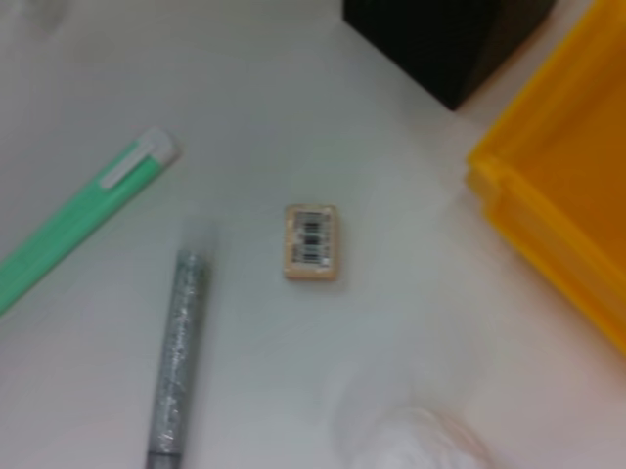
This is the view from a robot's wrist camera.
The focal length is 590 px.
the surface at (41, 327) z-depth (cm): 26
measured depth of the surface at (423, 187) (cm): 27
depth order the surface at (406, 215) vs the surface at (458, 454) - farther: surface at (406, 215)
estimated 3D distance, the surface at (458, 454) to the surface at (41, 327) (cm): 18
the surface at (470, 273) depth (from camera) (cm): 26
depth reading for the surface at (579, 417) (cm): 25
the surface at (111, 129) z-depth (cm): 28
